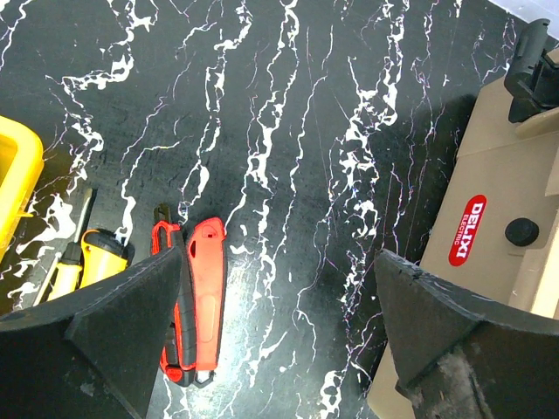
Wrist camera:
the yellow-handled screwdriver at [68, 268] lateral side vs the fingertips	left
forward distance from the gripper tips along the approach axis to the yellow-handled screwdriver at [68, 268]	0.065 metres
